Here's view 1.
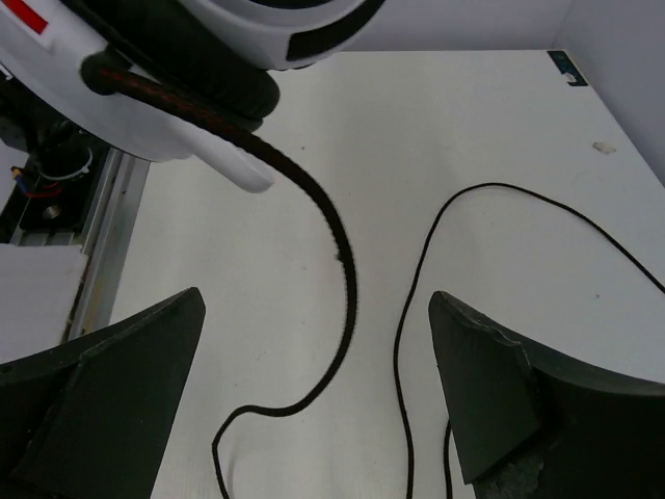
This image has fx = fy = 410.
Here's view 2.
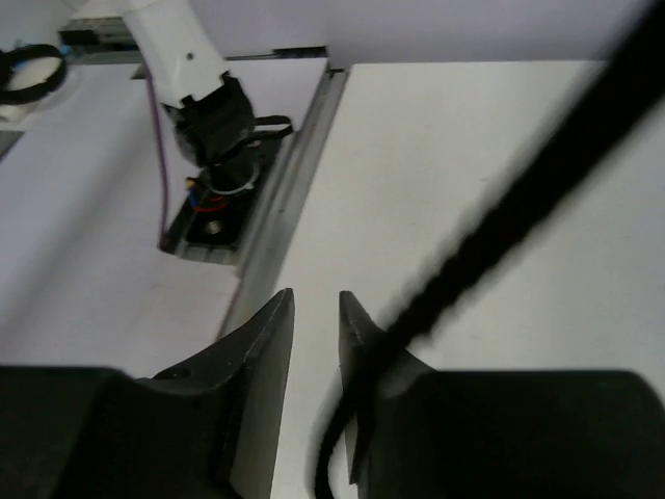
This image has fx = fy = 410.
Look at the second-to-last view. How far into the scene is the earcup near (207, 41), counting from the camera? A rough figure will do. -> 4 in
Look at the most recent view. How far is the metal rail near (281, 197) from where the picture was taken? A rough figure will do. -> 20 in
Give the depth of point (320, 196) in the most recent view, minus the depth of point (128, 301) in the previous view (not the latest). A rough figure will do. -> 3 in
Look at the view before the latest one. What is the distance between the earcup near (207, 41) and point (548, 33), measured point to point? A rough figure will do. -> 33 in
